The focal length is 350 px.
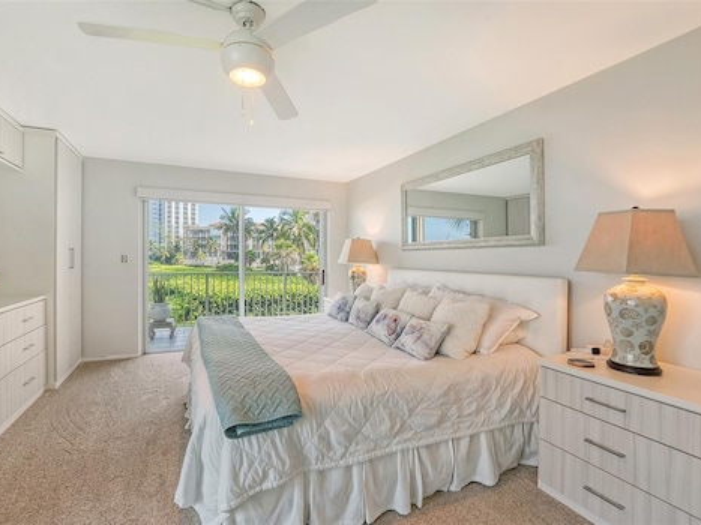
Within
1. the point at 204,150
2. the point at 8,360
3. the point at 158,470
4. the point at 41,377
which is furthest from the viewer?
the point at 204,150

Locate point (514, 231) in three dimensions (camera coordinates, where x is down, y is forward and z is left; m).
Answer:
(-0.24, 2.84, -1.27)

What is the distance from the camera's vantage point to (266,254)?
5.03 metres

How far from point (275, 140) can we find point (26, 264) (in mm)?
2586

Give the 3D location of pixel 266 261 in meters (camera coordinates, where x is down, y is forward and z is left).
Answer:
(-0.01, 5.04, 1.26)

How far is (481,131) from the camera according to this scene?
308 centimetres

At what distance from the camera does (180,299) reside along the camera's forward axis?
4.73 metres

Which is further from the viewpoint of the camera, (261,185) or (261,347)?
(261,185)

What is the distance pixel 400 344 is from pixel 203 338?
1.38 metres

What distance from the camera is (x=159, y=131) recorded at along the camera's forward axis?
10.2 ft

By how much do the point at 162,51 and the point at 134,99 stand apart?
0.80 metres

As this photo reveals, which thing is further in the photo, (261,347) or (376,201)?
(376,201)

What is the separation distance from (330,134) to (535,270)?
209 centimetres

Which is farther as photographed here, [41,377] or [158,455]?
[41,377]

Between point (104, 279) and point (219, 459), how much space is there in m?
3.52

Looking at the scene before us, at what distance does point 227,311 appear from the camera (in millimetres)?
4874

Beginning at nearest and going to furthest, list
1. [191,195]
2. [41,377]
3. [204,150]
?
[41,377] → [204,150] → [191,195]

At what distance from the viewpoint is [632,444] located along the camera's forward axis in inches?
65.1

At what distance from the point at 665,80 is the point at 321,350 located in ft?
8.24

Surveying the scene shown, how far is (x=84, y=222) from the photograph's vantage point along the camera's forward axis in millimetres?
3855

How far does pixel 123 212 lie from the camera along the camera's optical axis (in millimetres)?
4028

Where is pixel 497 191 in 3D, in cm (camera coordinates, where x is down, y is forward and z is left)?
(-59, 300, -121)

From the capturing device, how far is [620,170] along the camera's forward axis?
222 centimetres
